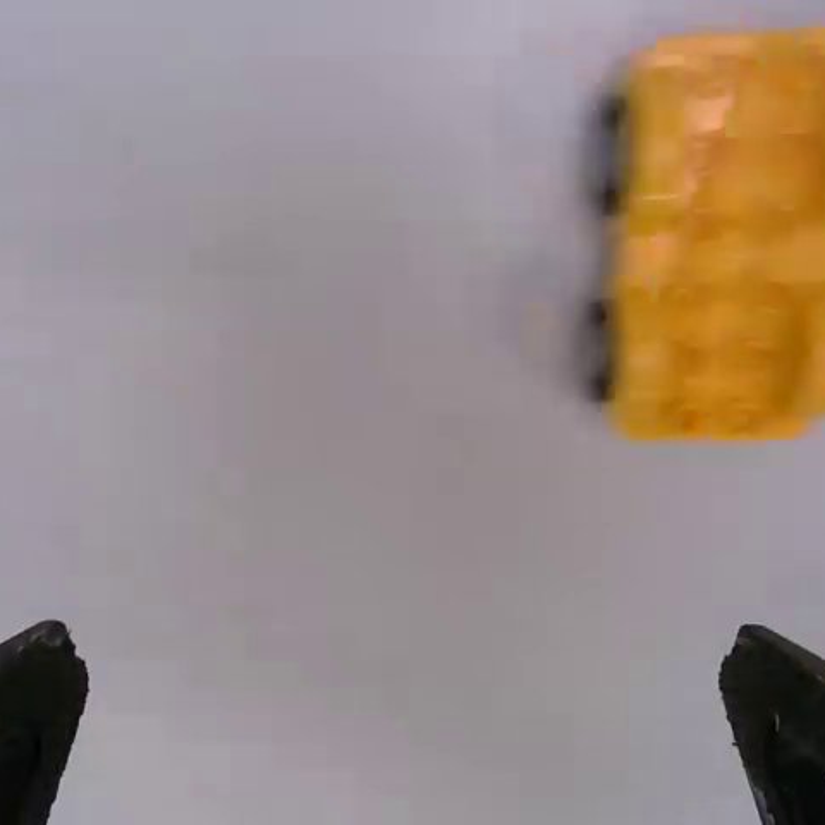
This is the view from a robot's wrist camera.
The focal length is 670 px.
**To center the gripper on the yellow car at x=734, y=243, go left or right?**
right

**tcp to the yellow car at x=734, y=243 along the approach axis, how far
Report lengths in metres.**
0.079

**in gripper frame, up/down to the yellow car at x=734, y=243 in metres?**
up 0.043

